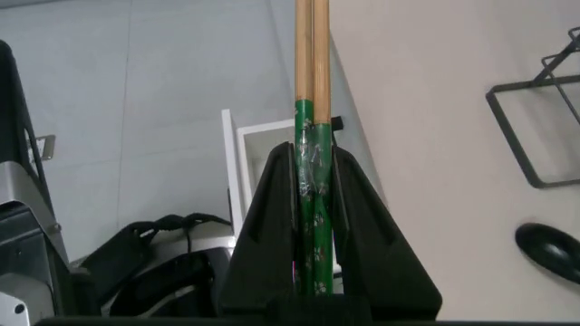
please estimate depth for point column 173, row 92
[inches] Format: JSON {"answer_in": 53.4}
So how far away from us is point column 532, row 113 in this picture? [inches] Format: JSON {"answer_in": 14.0}
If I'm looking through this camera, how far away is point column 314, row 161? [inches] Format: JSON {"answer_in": 4.4}
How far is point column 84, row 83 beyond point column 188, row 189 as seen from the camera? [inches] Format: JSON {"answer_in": 10.2}
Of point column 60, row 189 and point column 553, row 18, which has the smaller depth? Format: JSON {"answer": "point column 553, row 18"}
